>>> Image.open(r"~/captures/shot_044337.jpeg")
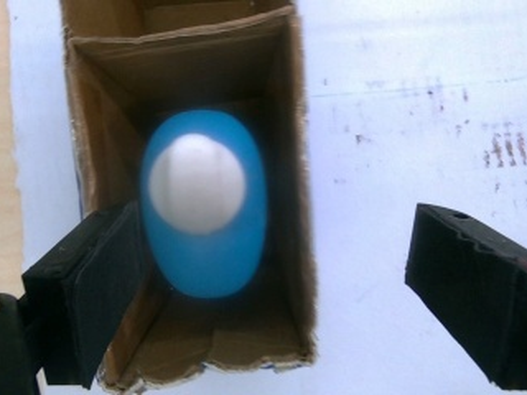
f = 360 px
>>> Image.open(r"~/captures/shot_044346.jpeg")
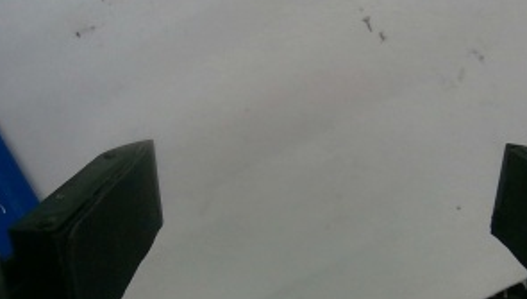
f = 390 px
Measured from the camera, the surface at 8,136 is 0.202 meters away.
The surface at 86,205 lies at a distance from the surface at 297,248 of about 0.152 meters.
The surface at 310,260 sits 0.209 meters from the camera.
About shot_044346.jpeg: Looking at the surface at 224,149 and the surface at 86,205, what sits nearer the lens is the surface at 86,205.
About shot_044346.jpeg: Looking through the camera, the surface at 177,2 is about 0.191 meters away.
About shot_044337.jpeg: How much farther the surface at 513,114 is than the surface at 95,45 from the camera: 0.188 meters.
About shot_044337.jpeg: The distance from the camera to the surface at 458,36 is 0.329 meters.
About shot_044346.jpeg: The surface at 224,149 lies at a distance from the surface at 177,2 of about 0.076 meters.
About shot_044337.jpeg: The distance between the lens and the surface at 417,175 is 0.328 meters.
